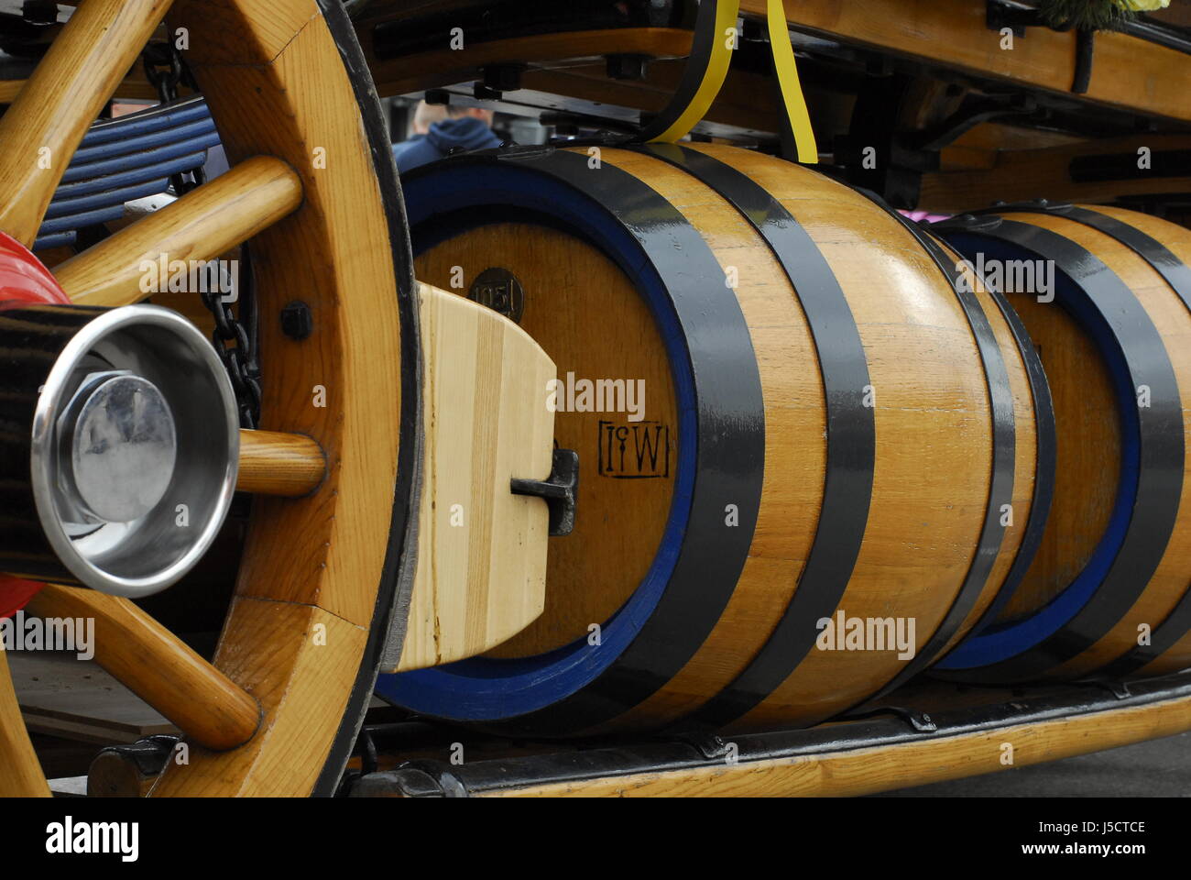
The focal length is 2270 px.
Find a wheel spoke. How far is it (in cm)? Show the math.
Location: (182, 233)
Edges: (68, 292), (297, 175)
Apparent size = √((297 - 68)² + (292 - 175)²) = 257 px
Actual size ≈ 26.4 cm
Depth = focal length × actual size / apparent size = 2270 × 26.4 / 257 = 233.2 cm
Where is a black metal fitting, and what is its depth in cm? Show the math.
Location: (555, 490)
Edges: (555, 535), (556, 450)
Apparent size = √((556 - 555)² + (535 - 450)²) = 85 px
Actual size ≈ 11.2 cm
Depth = focal length × actual size / apparent size = 2270 × 11.2 / 85 = 299.1 cm
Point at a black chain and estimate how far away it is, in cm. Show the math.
Location: (226, 318)
Edges: (158, 43), (255, 426)
Apparent size = √((255 - 158)² + (426 - 43)²) = 395 px
Actual size ≈ 44.2 cm
Depth = focal length × actual size / apparent size = 2270 × 44.2 / 395 = 254.0 cm
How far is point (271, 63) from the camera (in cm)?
236.1
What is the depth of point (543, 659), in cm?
316.2
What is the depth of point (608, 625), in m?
3.06
